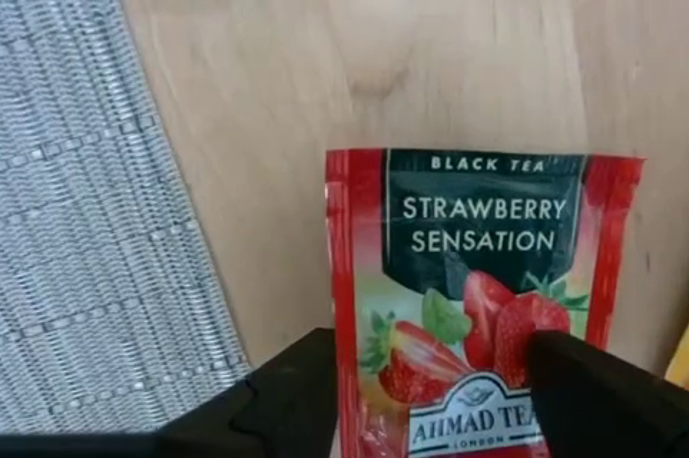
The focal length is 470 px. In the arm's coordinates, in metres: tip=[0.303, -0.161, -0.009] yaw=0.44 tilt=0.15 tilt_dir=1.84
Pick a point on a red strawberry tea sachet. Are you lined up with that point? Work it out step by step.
Red strawberry tea sachet: pixel (477, 234)
Where the gripper would land: (433, 339)
Gap right in the image: about 0.006 m
Gap up in the image: about 0.027 m
Image right, in the arm's axes = (cos(yaw), sin(yaw)) = (cos(0.44), sin(0.44)) = (0.905, 0.426)
Image up, in the arm's axes = (-sin(yaw), cos(yaw)) = (-0.426, 0.905)
Move = gap right * image right + gap up * image up = 0.006 * (0.905, 0.426) + 0.027 * (-0.426, 0.905) = (-0.006, 0.027) m
Goal = tip + move = (0.303, -0.161) + (-0.006, 0.027) = (0.297, -0.134) m
Length of the move = sqrt((-0.006)^2 + 0.027^2) = 0.028 m
Lined up (within 0.02 m)? 0.028 >= 0.02, so no
